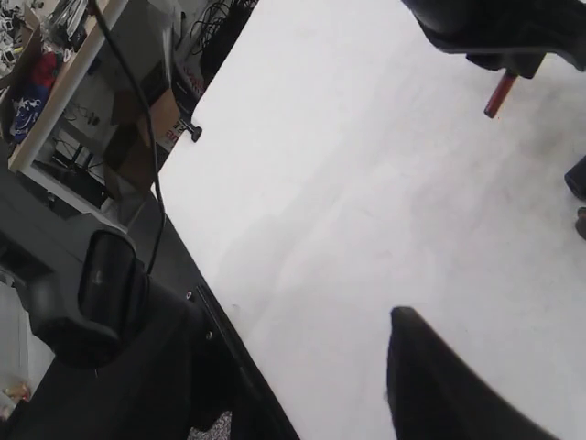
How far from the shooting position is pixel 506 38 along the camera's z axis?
0.702 ft

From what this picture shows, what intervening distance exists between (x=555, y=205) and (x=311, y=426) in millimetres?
242

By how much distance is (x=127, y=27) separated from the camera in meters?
1.712

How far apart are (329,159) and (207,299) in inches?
7.69

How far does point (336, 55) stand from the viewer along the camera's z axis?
1.795ft

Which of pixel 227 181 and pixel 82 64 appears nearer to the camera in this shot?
pixel 227 181

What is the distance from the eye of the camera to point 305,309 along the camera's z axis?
0.407 metres

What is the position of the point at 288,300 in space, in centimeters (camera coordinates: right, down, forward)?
(-1.6, 9.6, 42.4)

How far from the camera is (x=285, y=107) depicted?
566 millimetres

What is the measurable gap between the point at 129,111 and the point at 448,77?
153.6 centimetres

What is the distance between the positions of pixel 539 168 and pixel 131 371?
1.053 ft

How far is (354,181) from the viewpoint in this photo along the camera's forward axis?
0.438 metres

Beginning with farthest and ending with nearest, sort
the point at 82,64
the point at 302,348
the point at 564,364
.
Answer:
the point at 82,64, the point at 302,348, the point at 564,364

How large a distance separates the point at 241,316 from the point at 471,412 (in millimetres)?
393

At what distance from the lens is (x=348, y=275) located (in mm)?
394

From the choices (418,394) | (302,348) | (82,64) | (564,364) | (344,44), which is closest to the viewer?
(418,394)

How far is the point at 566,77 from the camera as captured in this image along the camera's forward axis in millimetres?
348

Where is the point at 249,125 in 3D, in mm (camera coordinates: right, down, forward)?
(-76, -97, 600)

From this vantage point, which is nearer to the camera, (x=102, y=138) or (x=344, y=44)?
(x=344, y=44)

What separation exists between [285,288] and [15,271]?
8.64 inches

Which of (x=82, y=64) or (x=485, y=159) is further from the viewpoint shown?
(x=82, y=64)

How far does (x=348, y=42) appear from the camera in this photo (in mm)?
542

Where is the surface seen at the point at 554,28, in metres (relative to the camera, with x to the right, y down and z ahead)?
(0.113, -0.077, 0.206)
